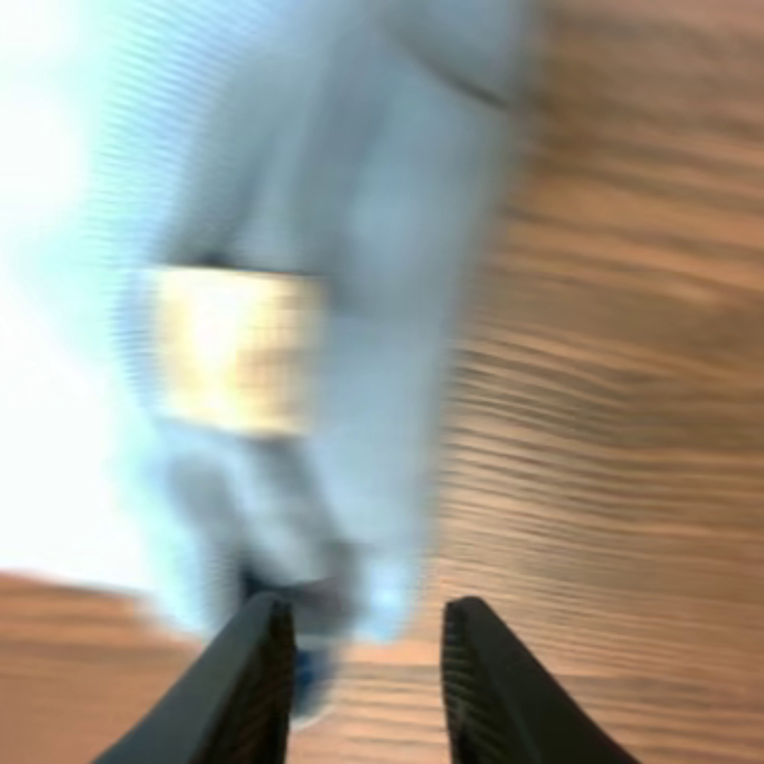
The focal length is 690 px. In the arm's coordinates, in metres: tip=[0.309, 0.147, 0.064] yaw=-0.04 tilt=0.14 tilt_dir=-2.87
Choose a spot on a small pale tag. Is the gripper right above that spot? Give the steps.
Small pale tag: at (232, 315)
Going straight down, the gripper lands at: (409, 389)
Error right in the picture ≈ -0.040 m
Error up in the picture ≈ 0.017 m
Picture right, in the arm's axes = (cos(yaw), sin(yaw)) = (cos(-0.04), sin(-0.04)) = (0.999, -0.040)
Picture up, in the arm's axes = (-sin(yaw), cos(yaw)) = (0.040, 0.999)
Move = error right * picture right + error up * picture up = -0.040 * (0.999, -0.040) + 0.017 * (0.040, 0.999) = (-0.039, 0.019) m
Goal = tip + move = (0.309, 0.147) + (-0.039, 0.019) = (0.270, 0.166) m
Length of the move = sqrt((-0.039)^2 + 0.019^2) = 0.043 m
Lined up (within 0.02 m)? 0.043 >= 0.02, so no
